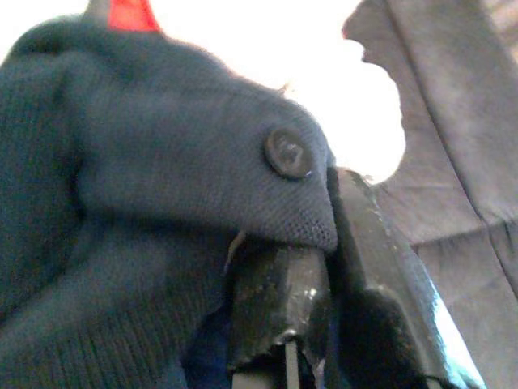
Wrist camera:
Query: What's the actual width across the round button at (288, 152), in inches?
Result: Around 0.4 in.
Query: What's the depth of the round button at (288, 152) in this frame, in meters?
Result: Around 0.064 m.
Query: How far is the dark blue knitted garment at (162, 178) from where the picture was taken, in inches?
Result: Around 2.5 in.
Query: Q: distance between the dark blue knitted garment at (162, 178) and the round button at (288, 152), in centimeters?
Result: Around 2.5 cm.
